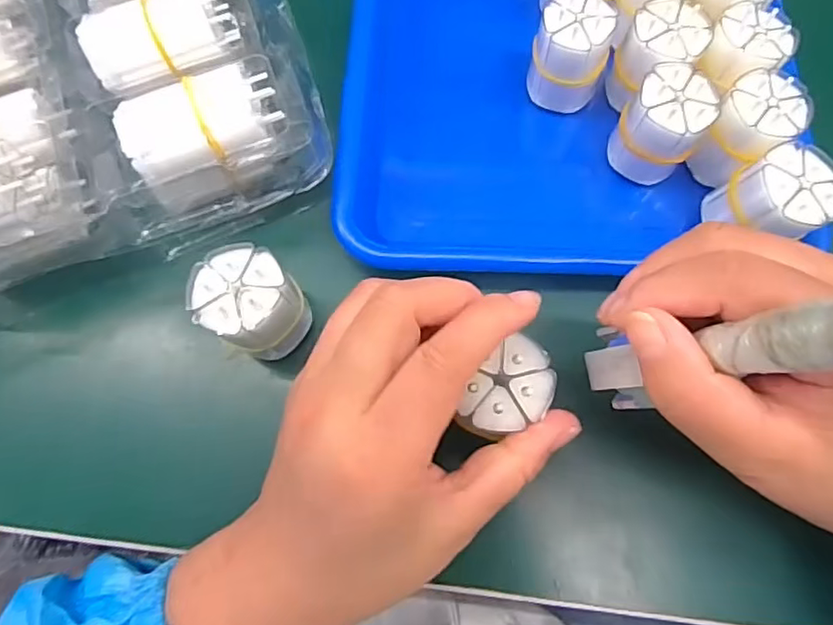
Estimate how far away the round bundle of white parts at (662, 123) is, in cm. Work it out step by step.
Endpoints: (698, 71), (625, 178)
Physical span ≈ 6.6 cm
Span in pixels = √((698 − 625)² + (178 − 71)²) = 130 px
Focal length ≈ 580 px
Depth = focal length × physical span / span in pixels = 580 × 6.6 / 130 = 29.4 cm
